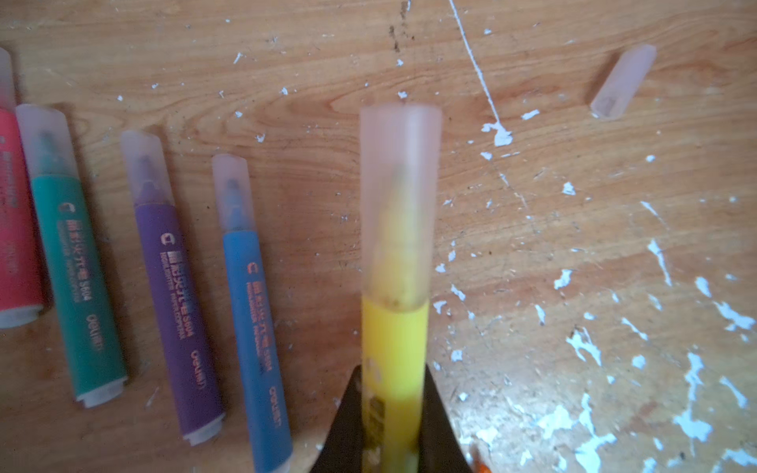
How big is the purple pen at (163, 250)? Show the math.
True size ≈ 13.7 cm
Edge pixels: (136, 131), (206, 439)
Apparent size = sqrt((206 - 136)^2 + (439 - 131)^2) = 316 px
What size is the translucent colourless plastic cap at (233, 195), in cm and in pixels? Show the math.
True size ≈ 3.5 cm
Edge pixels: (228, 154), (238, 230)
Apparent size = sqrt((238 - 228)^2 + (230 - 154)^2) = 77 px
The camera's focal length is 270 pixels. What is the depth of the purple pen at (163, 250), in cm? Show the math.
Depth = focal length * true size / apparent size = 270 * 13.7 / 316 = 11.7 cm
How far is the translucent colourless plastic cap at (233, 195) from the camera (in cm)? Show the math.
Depth = focal length * true size / apparent size = 270 * 3.5 / 77 = 12.3 cm
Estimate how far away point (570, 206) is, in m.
0.14
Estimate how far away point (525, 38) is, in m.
0.15
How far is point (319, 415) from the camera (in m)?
0.12
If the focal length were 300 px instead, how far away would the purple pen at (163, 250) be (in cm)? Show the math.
Depth = focal length * true size / apparent size = 300 * 13.7 / 316 = 13.0 cm
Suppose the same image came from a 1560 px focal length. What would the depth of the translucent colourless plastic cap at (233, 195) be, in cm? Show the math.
Depth = focal length * true size / apparent size = 1560 * 3.5 / 77 = 70.9 cm
